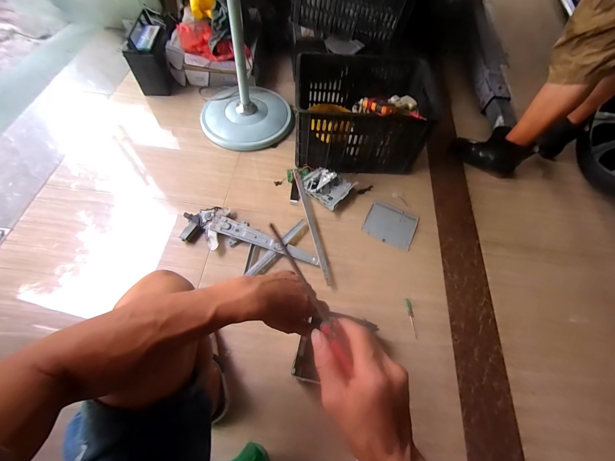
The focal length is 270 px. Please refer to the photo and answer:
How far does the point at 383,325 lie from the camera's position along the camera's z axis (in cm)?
83.6

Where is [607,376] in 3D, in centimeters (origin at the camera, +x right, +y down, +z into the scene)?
(87.0, 42.3, 79.6)

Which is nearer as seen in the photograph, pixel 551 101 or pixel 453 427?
pixel 453 427

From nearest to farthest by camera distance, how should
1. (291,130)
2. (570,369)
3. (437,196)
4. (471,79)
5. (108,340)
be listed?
(108,340) → (570,369) → (437,196) → (291,130) → (471,79)

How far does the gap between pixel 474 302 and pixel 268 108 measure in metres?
1.147

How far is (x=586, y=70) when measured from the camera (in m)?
0.785

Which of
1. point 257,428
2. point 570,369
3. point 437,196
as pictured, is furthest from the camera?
point 437,196

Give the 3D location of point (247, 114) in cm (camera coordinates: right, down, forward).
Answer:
(-27.1, -52.6, 123.9)

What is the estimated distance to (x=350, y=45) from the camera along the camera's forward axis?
3.835 ft

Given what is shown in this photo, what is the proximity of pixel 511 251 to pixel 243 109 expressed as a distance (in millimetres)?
1236

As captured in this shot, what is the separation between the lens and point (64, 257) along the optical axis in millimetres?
908

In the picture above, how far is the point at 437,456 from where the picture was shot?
26.94 inches

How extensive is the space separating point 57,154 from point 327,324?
1474 millimetres

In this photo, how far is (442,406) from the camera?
0.740 m

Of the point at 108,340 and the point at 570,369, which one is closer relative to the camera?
the point at 108,340

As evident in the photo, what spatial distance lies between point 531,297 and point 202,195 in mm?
1269

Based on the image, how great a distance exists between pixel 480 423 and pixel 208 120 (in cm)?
146.6

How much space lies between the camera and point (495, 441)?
28.48 inches

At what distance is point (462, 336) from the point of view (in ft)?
2.747

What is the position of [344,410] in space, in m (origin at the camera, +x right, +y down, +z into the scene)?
(0.033, 0.159, 0.243)

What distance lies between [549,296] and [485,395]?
0.429 meters

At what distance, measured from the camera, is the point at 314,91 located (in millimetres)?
1186
